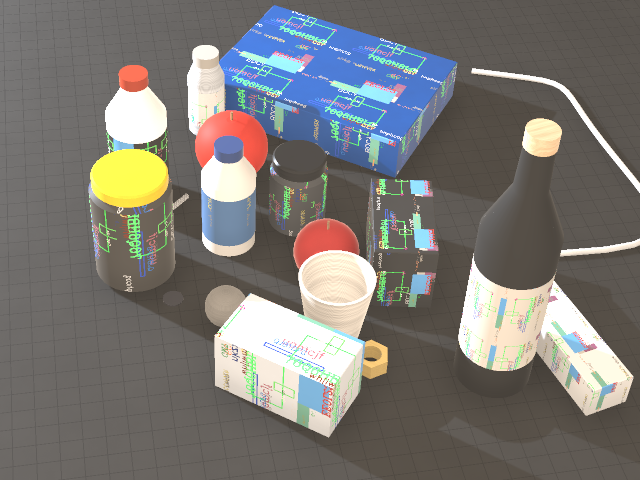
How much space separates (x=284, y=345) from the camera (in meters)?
1.144

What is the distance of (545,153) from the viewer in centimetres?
102.5

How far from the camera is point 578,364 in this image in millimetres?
1191

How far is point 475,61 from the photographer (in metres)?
1.621

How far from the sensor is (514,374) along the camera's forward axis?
1185 mm

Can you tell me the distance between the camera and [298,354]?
1137 mm

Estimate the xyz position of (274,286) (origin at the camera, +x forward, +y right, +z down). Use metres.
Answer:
(1.301, -0.048, 0.049)

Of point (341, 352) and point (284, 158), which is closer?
point (341, 352)

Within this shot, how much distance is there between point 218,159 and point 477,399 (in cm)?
35.4

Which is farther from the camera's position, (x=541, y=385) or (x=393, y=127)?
(x=393, y=127)

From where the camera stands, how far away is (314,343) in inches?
45.19

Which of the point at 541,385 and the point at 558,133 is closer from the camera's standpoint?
the point at 558,133

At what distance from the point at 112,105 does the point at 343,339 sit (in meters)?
0.366

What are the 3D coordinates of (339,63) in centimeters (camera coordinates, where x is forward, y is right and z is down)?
(151.1, 2.4, -21.5)

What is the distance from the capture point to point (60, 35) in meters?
1.617

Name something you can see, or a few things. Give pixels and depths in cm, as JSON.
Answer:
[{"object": "ball", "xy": [223, 303], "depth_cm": 122.6}]

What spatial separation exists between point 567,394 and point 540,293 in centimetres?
14.9

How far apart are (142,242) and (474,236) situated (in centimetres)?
37.5
